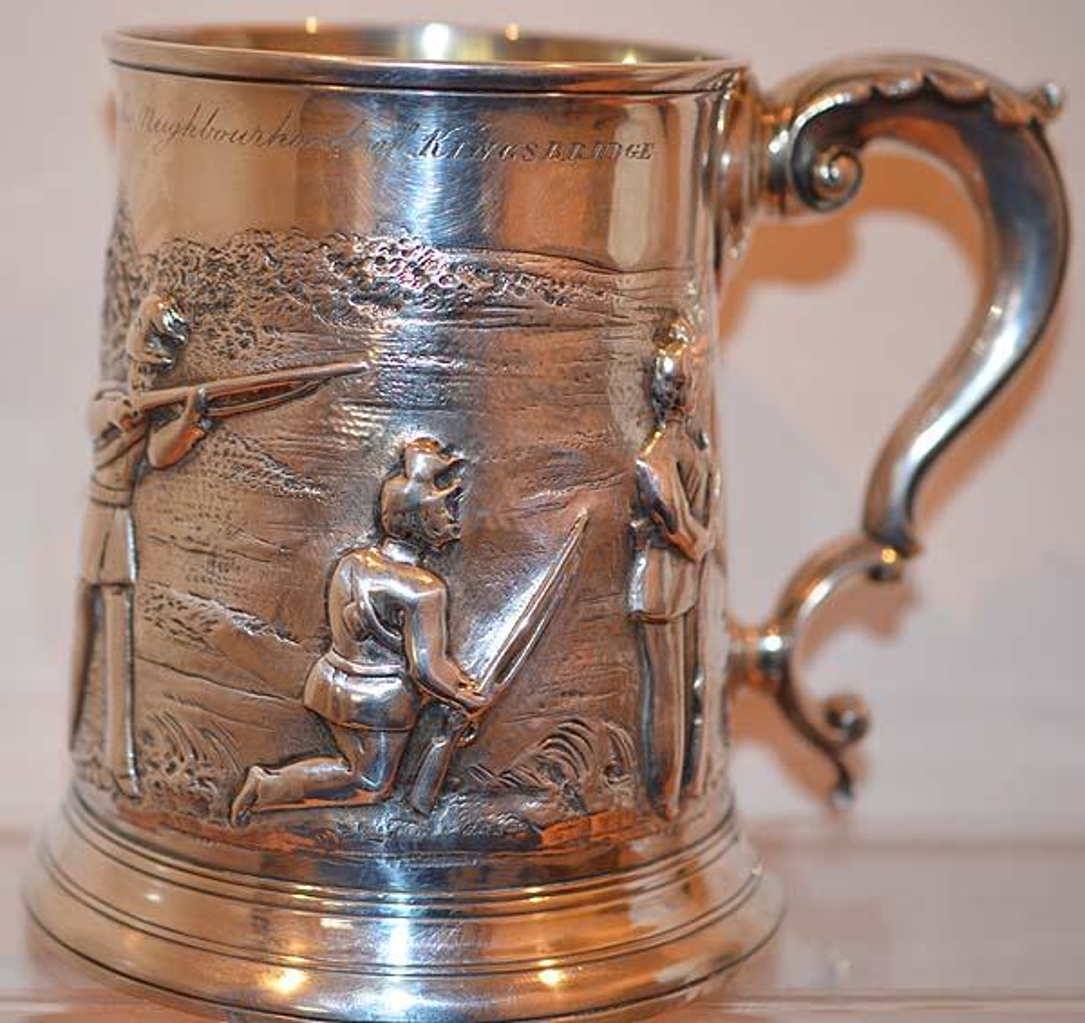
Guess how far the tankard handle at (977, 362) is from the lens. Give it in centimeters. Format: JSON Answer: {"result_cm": 50}
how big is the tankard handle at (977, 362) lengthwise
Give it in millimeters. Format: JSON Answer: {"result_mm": 105}
